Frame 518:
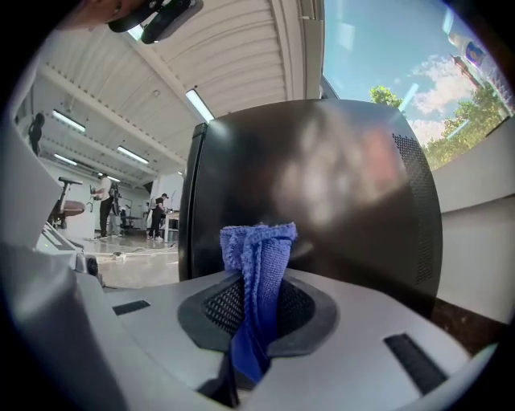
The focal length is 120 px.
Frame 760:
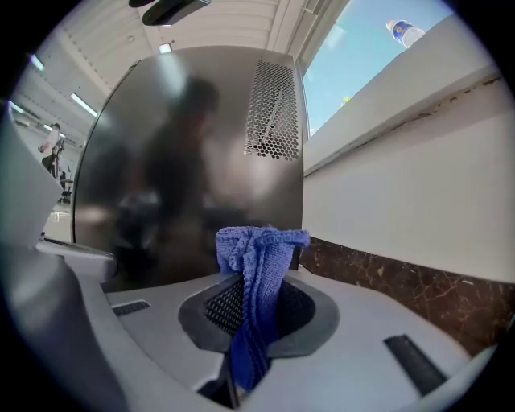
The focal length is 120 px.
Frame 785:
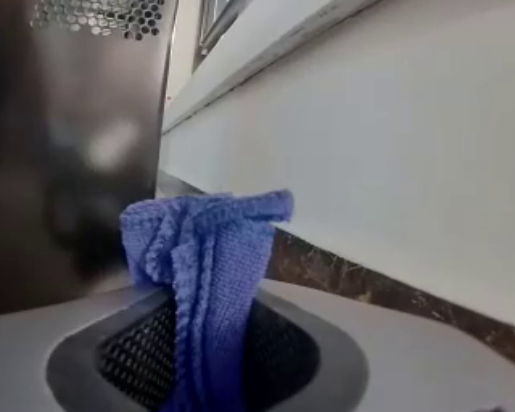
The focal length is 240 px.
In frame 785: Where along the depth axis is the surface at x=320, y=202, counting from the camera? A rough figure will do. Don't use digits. Twenty-two centimetres
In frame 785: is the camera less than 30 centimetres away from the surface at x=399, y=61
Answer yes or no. Yes
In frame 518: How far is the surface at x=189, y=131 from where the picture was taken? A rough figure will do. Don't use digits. Two hundred seventy-two centimetres
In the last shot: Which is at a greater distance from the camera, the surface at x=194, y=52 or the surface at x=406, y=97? The surface at x=194, y=52
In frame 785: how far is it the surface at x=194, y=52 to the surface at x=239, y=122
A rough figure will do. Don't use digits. One hundred seventy-two centimetres
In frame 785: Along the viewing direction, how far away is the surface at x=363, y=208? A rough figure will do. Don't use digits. Eighteen centimetres
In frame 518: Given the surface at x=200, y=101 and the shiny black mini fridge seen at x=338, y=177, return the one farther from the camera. The surface at x=200, y=101
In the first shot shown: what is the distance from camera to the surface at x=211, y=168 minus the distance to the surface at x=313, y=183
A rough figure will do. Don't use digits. Three centimetres
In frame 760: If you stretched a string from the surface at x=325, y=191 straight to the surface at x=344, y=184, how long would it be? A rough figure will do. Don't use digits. Eight centimetres
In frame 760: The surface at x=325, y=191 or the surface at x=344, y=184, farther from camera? The surface at x=325, y=191
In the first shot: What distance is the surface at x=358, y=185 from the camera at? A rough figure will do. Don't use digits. Ten centimetres
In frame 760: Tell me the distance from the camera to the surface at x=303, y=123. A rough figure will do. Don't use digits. One hundred two centimetres
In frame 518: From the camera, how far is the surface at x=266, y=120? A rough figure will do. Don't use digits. Fourteen centimetres
